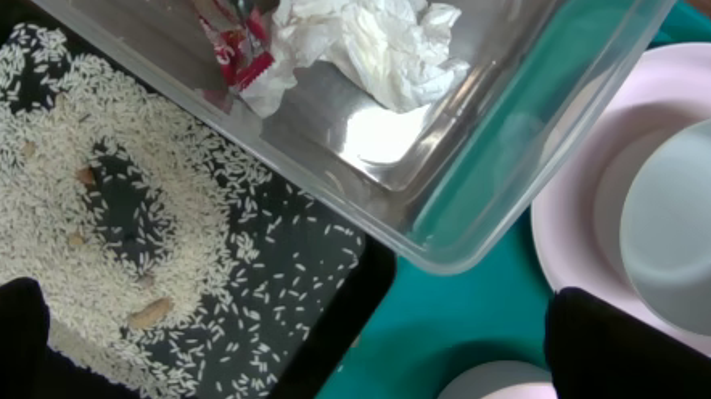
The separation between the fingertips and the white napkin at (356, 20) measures 19.2 centimetres.
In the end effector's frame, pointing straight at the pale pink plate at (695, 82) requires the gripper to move down.
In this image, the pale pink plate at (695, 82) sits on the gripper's right.
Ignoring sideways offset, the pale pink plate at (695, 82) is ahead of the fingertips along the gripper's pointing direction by 21.7 centimetres.
